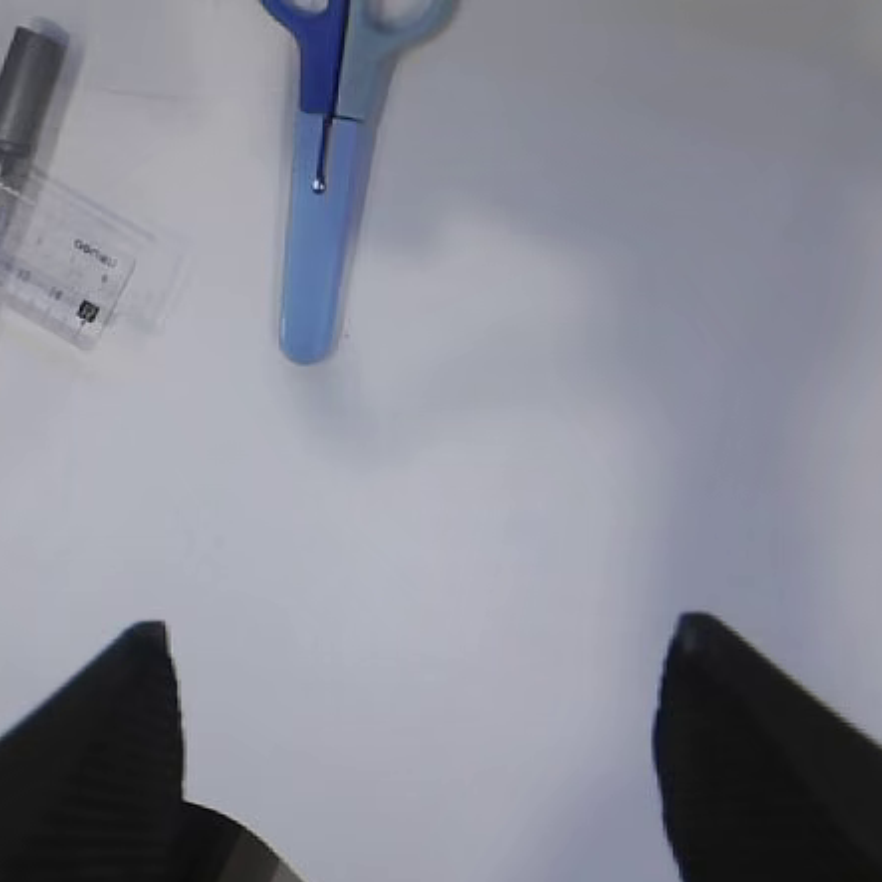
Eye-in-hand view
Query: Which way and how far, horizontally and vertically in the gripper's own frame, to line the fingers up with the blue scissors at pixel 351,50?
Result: left by 1.3cm and up by 6.0cm
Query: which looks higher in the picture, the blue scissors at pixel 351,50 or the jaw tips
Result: the blue scissors at pixel 351,50
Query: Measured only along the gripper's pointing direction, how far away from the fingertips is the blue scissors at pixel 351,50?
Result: ~18.4cm
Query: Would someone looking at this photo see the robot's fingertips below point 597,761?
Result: no
